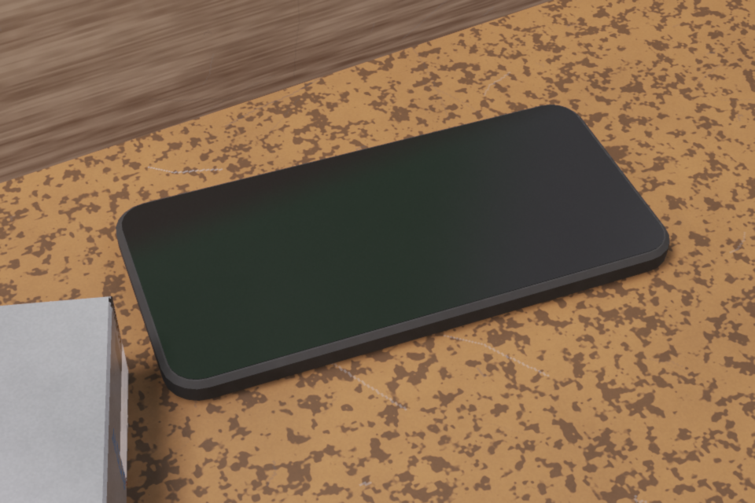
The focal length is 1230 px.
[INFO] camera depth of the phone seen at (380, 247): 0.359 meters.
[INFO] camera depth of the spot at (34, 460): 0.278 meters.
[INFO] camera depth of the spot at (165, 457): 0.318 meters.
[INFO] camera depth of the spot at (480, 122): 0.399 meters.
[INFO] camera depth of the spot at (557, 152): 0.389 meters.
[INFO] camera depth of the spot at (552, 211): 0.371 meters.
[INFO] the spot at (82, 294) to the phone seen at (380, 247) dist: 0.087 meters.
